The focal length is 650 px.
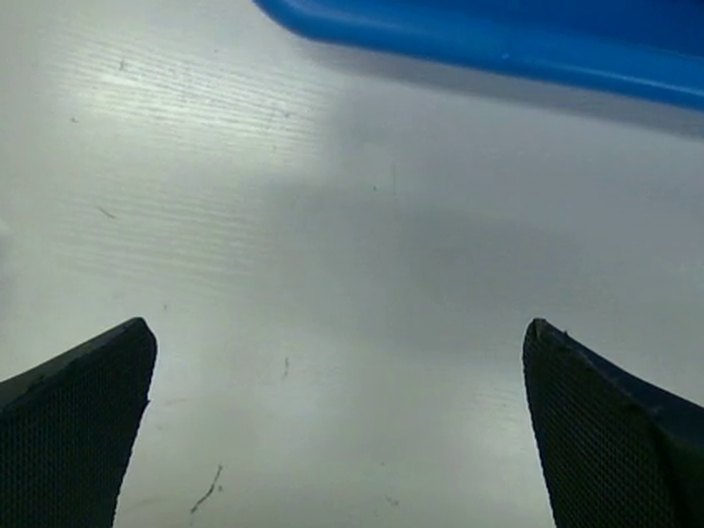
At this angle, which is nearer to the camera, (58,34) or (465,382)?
(58,34)

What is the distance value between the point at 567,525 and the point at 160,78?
0.341 meters

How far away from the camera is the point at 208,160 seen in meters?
0.392

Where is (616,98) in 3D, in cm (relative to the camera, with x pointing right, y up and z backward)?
(16.0, 10.0, -39.0)

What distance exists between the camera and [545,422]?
13.1 cm

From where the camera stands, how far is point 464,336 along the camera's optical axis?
0.419 metres

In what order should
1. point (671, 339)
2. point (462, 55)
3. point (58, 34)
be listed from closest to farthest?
1. point (462, 55)
2. point (58, 34)
3. point (671, 339)

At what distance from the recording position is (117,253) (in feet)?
1.320

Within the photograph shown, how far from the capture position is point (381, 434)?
43.1 centimetres

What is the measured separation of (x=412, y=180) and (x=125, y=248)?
0.181 meters

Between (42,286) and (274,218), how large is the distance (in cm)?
15.1

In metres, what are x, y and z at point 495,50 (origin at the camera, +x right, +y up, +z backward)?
(0.055, 0.081, -0.246)

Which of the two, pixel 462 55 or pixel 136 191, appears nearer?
pixel 462 55

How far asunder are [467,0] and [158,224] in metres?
0.227

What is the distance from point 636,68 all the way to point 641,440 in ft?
0.667

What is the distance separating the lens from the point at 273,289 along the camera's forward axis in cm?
40.9

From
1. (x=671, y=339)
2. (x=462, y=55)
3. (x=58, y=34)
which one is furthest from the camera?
(x=671, y=339)

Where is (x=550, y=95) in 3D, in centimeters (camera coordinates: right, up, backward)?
(11.9, 10.1, -38.9)

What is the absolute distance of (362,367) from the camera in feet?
1.382

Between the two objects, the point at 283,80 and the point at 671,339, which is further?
the point at 671,339

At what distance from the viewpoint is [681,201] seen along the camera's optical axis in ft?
1.326

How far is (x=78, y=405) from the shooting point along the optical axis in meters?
0.111

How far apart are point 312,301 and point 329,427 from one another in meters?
0.086
